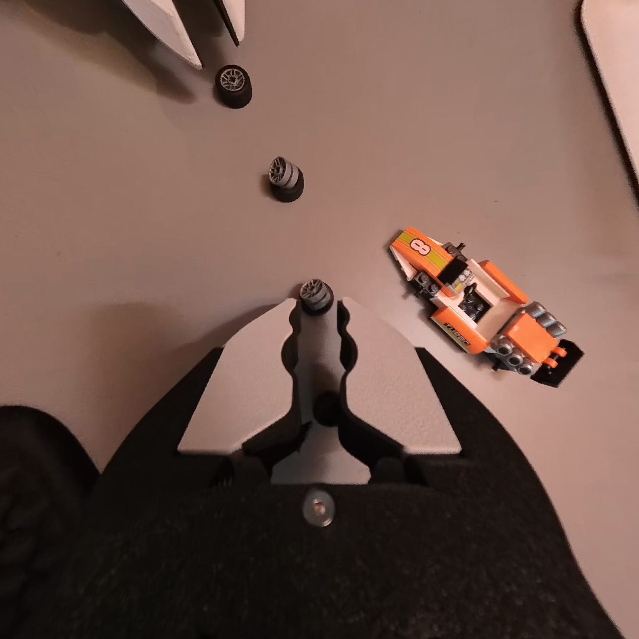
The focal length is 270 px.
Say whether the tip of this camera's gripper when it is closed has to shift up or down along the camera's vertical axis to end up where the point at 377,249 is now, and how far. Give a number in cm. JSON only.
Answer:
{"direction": "up", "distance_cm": 3.6}

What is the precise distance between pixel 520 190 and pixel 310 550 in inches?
8.99

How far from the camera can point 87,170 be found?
0.163m

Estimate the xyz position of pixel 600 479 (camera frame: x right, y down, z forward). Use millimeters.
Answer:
(177, 101, 169)

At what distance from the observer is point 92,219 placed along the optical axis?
0.529 feet

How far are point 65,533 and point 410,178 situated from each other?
273 millimetres

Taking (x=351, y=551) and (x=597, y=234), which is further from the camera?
(x=597, y=234)

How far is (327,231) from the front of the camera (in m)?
0.170

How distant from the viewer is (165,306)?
16.1 cm

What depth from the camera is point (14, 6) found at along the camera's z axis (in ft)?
0.548

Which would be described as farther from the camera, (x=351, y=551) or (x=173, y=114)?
(x=173, y=114)

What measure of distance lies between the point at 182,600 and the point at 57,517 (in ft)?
0.507

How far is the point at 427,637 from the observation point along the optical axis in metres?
0.036

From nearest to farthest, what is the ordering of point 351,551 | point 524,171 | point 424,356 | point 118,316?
point 351,551
point 424,356
point 118,316
point 524,171

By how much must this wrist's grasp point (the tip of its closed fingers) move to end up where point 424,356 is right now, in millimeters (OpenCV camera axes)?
(36, 21, -53)

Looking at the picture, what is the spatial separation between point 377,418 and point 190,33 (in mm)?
254

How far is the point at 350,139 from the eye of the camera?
6.87 inches

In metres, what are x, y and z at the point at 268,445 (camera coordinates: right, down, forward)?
(-0.013, 0.032, 0.068)

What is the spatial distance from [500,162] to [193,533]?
242mm

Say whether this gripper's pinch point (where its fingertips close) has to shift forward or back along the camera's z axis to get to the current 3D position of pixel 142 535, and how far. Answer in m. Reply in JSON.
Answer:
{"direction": "back", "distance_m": 0.098}

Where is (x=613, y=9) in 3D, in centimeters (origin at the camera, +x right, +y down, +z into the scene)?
(20.5, -21.6, 18.7)

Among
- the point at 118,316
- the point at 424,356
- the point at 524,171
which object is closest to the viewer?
the point at 424,356

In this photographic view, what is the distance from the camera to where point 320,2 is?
180 millimetres

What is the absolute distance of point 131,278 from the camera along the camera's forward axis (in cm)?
16.0

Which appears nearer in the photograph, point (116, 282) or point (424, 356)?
point (424, 356)

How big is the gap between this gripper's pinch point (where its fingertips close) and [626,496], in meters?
0.230

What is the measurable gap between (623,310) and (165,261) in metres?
0.296
